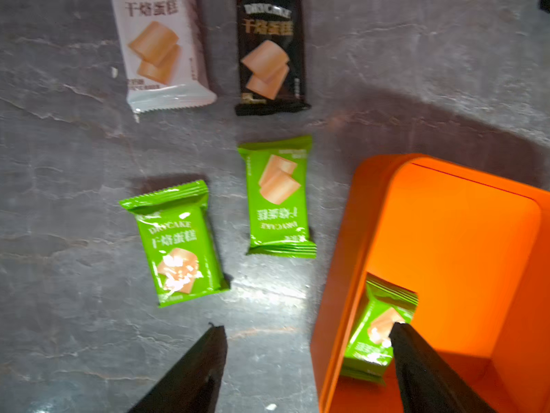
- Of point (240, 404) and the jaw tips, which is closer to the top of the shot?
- The jaw tips are closer to the top edge than point (240, 404).
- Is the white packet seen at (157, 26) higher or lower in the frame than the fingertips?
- In the frame, the white packet seen at (157, 26) appears higher than the fingertips.
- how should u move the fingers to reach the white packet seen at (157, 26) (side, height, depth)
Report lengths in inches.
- I'd say 3.6 in left, 4.5 in up and 4.3 in forward.
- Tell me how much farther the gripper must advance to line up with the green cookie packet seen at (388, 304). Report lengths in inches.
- Close to 2.9 in.
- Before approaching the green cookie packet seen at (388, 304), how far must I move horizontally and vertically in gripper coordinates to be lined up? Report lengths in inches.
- To line the gripper up with the green cookie packet seen at (388, 304) in its own frame, it should move 2.5 in right and 2.6 in down.
